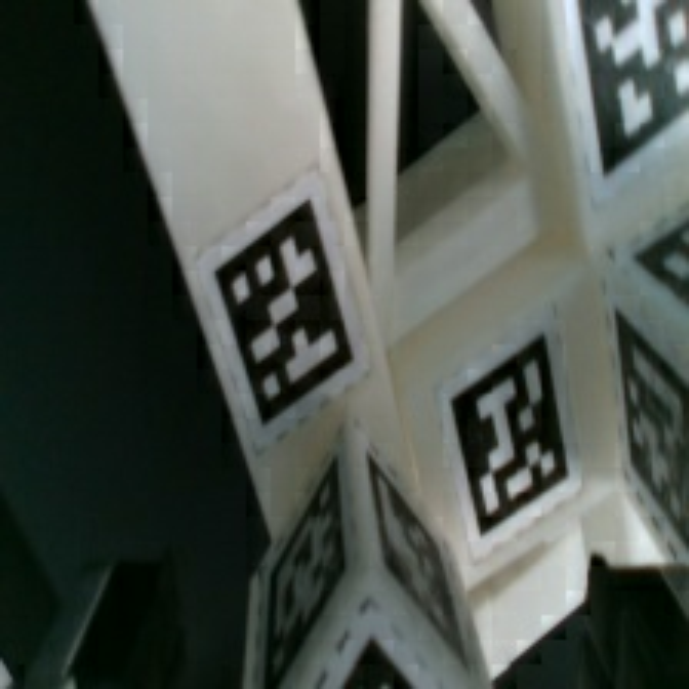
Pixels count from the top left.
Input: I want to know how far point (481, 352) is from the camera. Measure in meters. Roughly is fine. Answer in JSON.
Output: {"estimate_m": 0.10}
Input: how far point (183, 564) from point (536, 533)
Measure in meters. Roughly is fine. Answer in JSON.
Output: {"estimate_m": 0.16}
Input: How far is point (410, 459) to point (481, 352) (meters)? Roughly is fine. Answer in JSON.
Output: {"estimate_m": 0.02}
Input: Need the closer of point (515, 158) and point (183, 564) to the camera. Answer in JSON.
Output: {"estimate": "point (515, 158)"}
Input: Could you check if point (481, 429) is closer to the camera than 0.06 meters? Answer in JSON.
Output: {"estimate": false}
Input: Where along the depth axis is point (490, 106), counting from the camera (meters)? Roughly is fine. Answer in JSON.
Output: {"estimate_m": 0.10}
